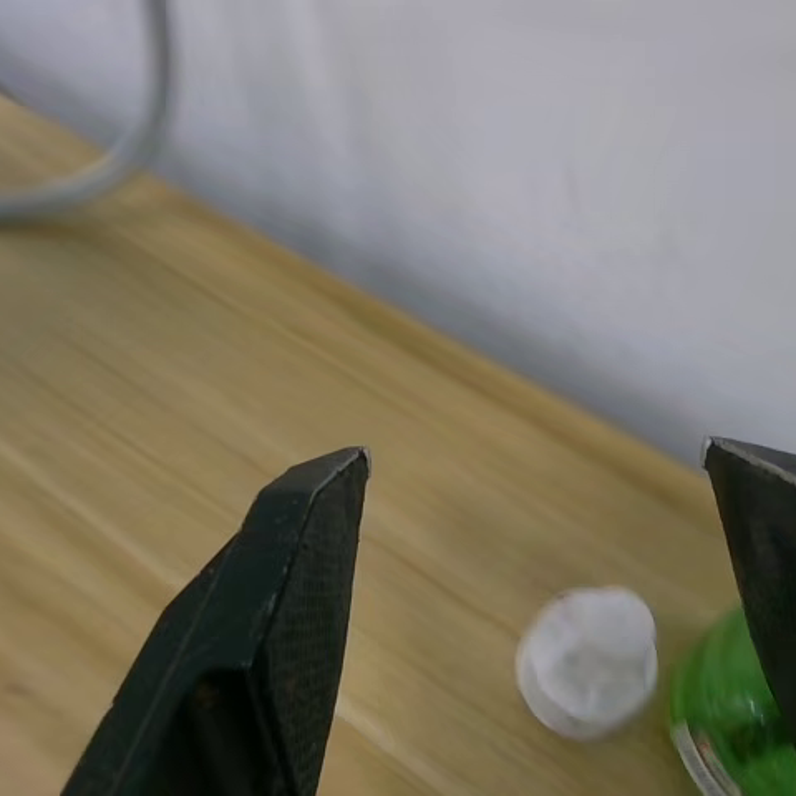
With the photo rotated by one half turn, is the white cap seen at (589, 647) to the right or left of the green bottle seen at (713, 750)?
right

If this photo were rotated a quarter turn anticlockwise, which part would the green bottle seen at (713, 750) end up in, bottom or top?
top

